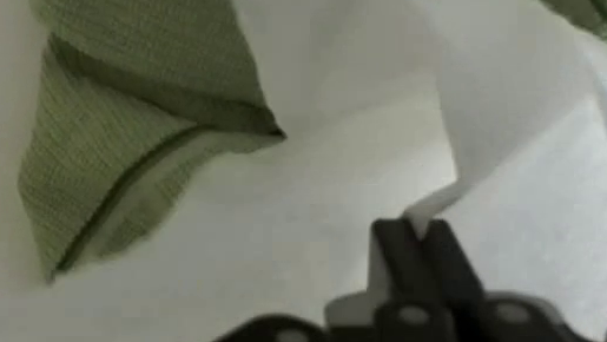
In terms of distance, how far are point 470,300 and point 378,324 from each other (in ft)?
0.061

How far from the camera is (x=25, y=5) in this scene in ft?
0.933

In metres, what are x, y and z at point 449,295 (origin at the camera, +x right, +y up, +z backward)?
(0.023, -0.020, -0.140)

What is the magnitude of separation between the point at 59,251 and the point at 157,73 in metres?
0.074

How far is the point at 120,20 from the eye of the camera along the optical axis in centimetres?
25.7

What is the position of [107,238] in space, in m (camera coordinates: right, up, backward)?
(-0.065, -0.023, -0.285)

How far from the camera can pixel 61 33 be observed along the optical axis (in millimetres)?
266

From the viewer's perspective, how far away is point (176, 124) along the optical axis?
27.5 cm

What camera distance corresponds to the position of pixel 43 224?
0.963 ft

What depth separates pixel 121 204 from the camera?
0.279 m

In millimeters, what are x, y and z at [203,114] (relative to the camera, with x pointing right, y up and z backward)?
(-32, 18, -275)

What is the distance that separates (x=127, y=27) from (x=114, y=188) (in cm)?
5.4

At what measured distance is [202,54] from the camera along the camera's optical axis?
259 mm

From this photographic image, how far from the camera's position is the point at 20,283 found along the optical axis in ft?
1.052

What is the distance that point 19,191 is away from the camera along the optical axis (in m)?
0.307
